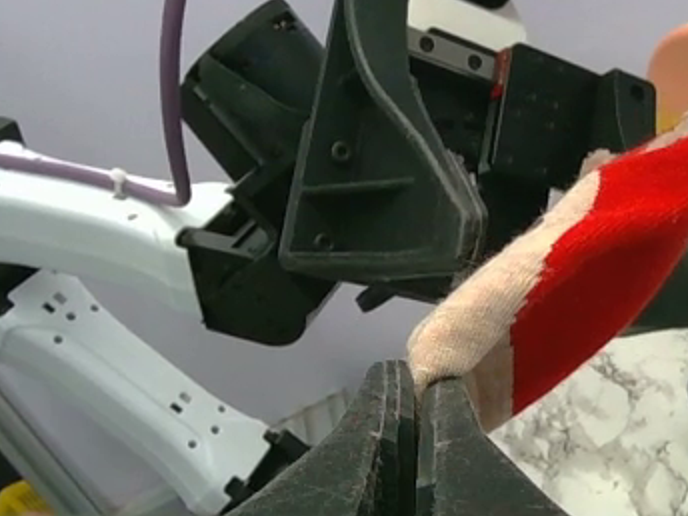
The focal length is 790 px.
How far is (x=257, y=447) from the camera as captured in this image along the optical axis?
0.551 m

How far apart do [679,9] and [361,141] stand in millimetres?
650

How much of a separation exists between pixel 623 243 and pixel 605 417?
0.537 meters

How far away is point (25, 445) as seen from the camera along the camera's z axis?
0.816 m

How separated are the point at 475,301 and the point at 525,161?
0.486 ft

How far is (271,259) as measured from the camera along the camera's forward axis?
1.224 ft

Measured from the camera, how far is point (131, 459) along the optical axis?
2.827ft

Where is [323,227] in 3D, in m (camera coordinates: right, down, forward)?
(-0.006, -0.009, 0.244)

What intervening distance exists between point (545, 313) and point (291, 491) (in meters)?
0.076

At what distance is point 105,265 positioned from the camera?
17.82 inches

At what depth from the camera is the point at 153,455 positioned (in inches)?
21.51

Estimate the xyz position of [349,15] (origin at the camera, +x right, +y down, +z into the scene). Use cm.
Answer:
(0.2, -7.5, 24.6)

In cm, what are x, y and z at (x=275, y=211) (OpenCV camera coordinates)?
(-3.1, -2.1, 37.1)

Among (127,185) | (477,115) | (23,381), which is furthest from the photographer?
(23,381)

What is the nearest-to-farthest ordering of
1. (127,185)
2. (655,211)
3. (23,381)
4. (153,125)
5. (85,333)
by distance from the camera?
1. (655,211)
2. (127,185)
3. (85,333)
4. (153,125)
5. (23,381)

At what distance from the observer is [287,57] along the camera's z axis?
1.089 ft

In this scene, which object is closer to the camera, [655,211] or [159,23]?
[655,211]

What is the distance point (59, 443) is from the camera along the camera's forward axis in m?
0.837

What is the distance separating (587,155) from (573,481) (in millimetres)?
388

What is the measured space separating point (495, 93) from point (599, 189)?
0.430ft

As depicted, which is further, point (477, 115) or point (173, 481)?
point (173, 481)

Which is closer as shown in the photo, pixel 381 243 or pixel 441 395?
pixel 441 395

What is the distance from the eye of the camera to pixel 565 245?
5.81 inches
